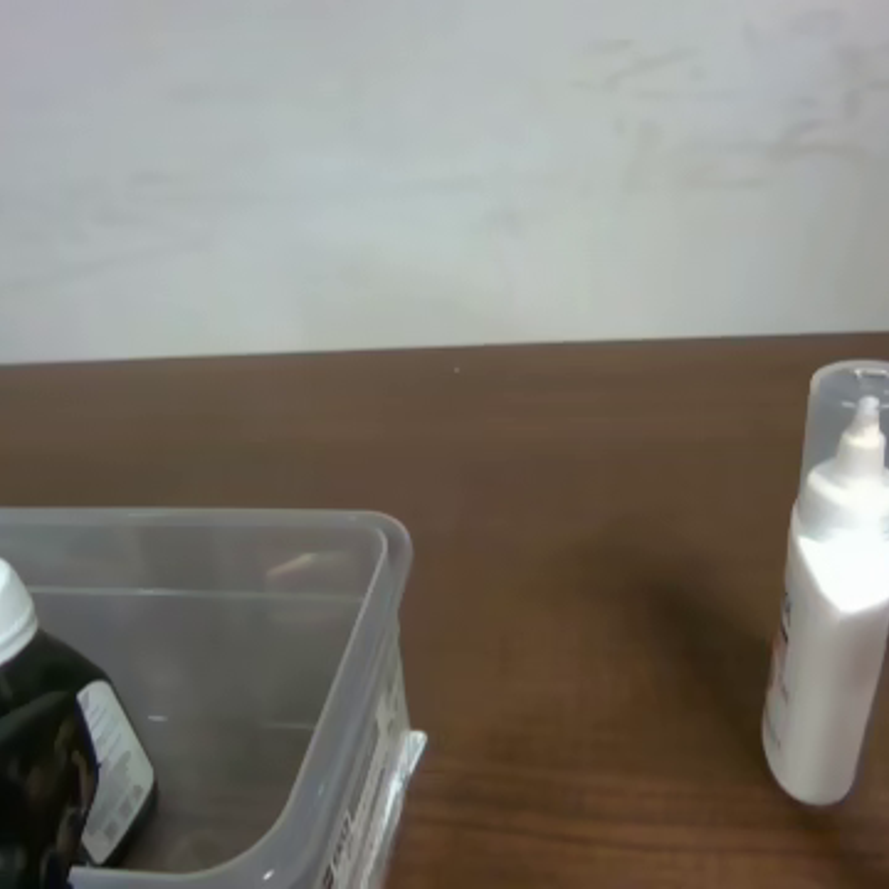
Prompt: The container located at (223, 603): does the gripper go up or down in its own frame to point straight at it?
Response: down

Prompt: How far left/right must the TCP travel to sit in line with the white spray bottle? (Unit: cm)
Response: 9.9 centimeters to the right

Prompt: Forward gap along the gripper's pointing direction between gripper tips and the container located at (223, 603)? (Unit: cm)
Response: 16.8 centimeters

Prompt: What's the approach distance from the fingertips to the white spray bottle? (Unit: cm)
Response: 11.2 centimeters

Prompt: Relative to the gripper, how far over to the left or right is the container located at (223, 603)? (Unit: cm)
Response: 9.4 centimeters to the left

